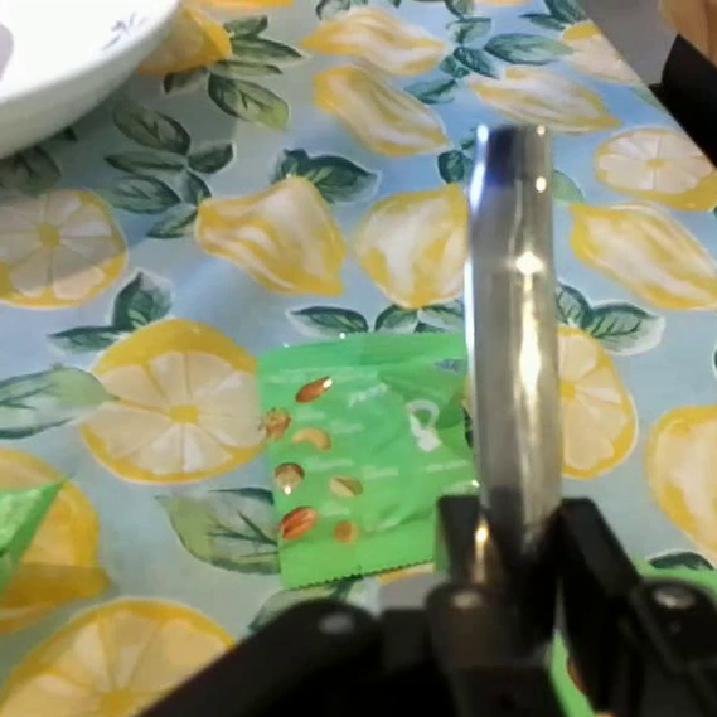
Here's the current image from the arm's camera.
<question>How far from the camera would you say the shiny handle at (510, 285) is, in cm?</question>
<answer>15.8 cm</answer>
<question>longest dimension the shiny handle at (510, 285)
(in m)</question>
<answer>0.077 m</answer>
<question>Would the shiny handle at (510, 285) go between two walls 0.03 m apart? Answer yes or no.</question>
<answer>yes</answer>
